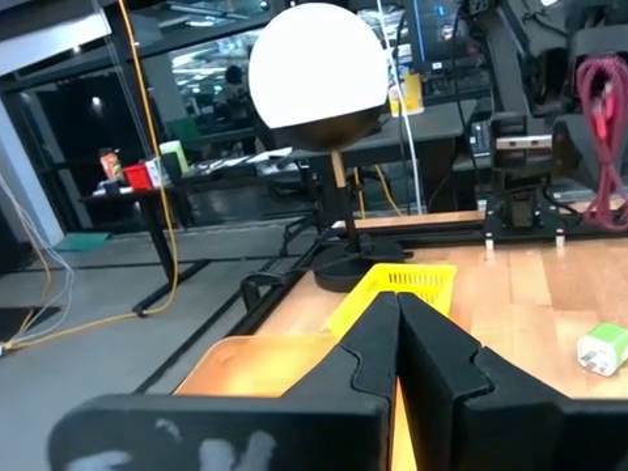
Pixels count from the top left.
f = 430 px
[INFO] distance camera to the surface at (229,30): 360.5 cm.
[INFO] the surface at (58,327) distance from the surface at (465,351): 341.7 cm.
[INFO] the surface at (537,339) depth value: 43.6 cm.
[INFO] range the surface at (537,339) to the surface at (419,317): 42.4 cm.
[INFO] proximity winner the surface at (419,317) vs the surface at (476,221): The surface at (419,317).
